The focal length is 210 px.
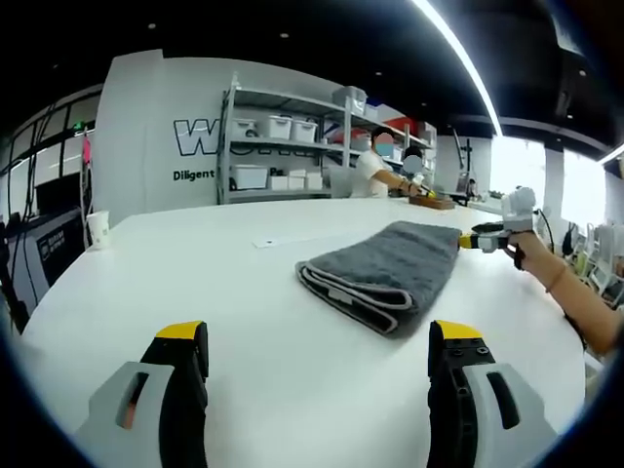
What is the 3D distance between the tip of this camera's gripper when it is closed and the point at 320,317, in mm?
85

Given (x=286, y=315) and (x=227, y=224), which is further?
(x=227, y=224)

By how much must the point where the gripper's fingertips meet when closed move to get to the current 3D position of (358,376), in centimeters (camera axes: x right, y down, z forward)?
(3.5, 5.8, 0.3)

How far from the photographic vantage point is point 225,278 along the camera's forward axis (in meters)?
0.263

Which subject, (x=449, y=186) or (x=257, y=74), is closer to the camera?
(x=257, y=74)

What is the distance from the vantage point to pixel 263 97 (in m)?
1.955

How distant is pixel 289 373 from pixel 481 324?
0.704 ft

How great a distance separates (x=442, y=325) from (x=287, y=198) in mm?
2856

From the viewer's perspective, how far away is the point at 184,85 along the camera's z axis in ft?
5.456

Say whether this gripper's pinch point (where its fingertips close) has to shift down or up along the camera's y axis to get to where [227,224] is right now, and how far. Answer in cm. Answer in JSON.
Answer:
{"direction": "up", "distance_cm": 7.6}

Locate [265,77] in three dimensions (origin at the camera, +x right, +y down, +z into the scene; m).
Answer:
(-0.713, -2.221, 2.259)

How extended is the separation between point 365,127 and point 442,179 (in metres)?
3.613

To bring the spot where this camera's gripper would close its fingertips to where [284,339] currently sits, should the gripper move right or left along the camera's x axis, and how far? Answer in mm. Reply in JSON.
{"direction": "left", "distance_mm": 26}

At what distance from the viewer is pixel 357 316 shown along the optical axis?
197 millimetres

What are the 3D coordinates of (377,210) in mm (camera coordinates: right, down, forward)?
(285, -109, 918)

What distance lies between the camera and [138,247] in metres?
0.334

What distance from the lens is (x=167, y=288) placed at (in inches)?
8.52

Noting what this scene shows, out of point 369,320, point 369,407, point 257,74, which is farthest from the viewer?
point 257,74

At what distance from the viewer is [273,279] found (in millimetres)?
274

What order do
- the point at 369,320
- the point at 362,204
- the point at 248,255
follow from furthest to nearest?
the point at 362,204, the point at 248,255, the point at 369,320

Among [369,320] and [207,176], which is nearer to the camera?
[369,320]

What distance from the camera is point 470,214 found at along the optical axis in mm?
1074

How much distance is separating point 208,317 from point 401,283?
21.1cm

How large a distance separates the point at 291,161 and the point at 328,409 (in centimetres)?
300.9

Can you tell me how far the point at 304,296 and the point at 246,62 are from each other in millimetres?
3188

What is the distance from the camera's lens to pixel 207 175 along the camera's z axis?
2.232 metres

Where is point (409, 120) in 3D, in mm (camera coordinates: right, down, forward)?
(2394, -2911, 4344)
